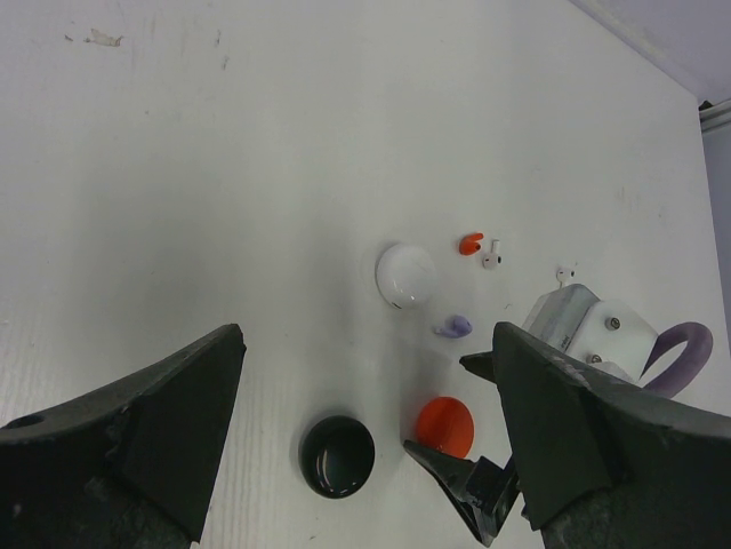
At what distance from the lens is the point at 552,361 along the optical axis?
107 mm

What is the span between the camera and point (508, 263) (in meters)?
0.41

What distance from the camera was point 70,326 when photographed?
0.22 m

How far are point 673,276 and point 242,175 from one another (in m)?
0.59

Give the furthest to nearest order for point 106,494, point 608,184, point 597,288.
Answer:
1. point 608,184
2. point 597,288
3. point 106,494

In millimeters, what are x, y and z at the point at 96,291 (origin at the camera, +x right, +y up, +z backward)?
(-142, -9, -227)

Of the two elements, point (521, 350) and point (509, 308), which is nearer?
point (521, 350)

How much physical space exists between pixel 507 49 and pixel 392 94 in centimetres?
18.0

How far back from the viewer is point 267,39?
0.30m

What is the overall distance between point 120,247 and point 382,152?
7.74 inches

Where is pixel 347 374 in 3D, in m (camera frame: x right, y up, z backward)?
(-0.017, -0.068, -0.302)

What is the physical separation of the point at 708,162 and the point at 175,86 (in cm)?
87.3

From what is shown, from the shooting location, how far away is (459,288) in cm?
37.2

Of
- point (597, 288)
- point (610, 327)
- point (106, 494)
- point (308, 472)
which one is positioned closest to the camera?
point (106, 494)

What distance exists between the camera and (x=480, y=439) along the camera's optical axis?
0.36 metres

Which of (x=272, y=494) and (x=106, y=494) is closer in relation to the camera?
(x=106, y=494)

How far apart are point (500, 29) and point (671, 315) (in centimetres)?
41.9

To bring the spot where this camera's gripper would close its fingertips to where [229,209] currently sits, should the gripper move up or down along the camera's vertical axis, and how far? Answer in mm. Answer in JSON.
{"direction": "up", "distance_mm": 58}

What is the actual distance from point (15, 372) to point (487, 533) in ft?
0.81

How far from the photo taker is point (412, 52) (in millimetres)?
381

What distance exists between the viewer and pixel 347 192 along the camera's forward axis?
12.70 inches

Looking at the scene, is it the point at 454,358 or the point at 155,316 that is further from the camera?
the point at 454,358

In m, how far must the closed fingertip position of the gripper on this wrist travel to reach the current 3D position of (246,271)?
0.15

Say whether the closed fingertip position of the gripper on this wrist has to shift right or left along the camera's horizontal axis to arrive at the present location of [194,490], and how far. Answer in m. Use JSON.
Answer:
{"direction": "left", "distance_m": 0.041}

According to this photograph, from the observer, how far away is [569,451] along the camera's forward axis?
0.303ft

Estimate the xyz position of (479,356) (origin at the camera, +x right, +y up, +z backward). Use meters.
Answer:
(0.078, -0.061, -0.328)

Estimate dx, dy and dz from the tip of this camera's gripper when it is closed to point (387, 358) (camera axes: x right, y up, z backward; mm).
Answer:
(13, -42, -173)
